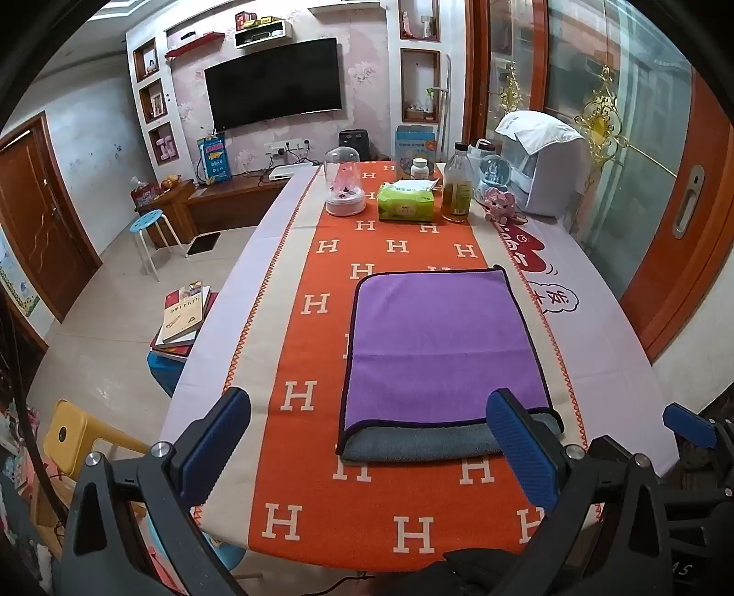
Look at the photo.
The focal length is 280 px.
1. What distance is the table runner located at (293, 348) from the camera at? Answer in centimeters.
approx. 43.0 centimeters
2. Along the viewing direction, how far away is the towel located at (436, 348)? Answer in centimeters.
approx. 41.3 centimeters
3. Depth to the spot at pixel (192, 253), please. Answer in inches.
approx. 79.8 inches
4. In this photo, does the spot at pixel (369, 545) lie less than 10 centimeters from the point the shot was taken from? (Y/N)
N
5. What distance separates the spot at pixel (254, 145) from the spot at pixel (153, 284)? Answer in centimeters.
approx. 145.9 centimeters
